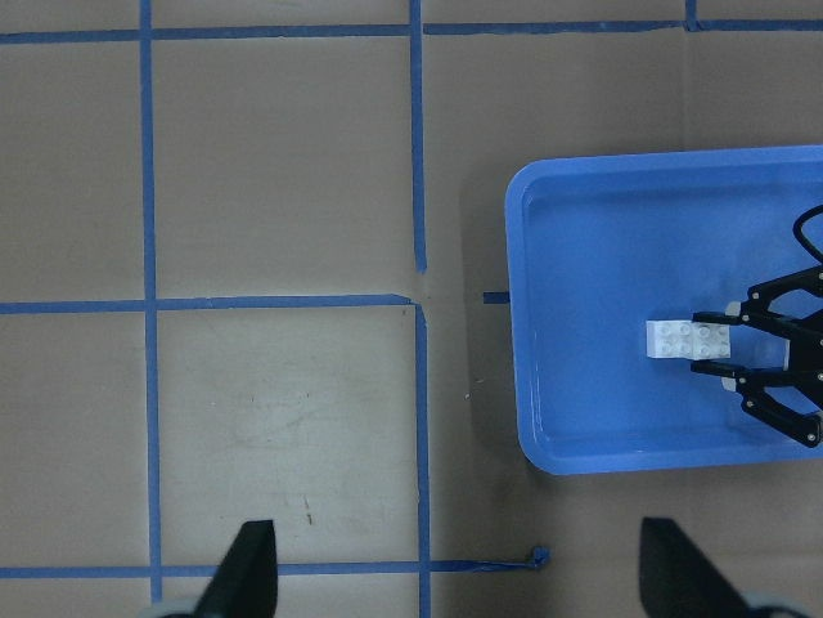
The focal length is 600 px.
The forward offset of the tray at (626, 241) from the gripper's fingertips along the approach axis is 38.6 cm.
I need to move sideways to line up with the tray, and the move is 17.4 cm right.
In the gripper's frame, the tray's up/down displacement from the approach line is 7.7 cm up.
